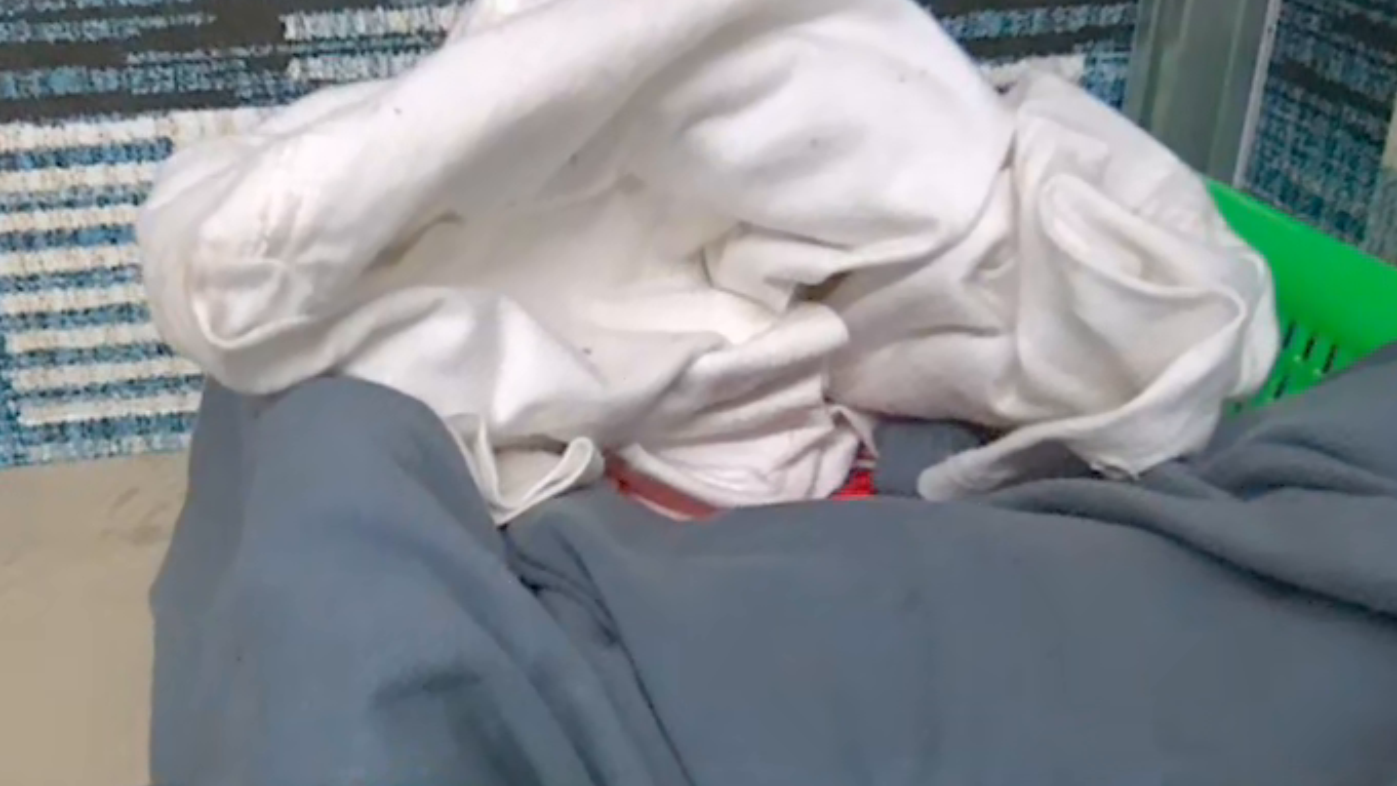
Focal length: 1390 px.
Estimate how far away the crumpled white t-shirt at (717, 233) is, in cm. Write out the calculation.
True size ~ 23.9 cm
Opposite edges: (142, 269), (1207, 203)
Size in pixels = sqrt((1207 - 142)**2 + (269 - 203)**2) = 1067 px
Distance = focal length * true size / size in pixels = 1390 * 23.9 / 1067 = 31.1 cm
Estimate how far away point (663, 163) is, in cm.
30.1
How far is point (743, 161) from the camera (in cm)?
30.0
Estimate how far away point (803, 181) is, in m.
0.303
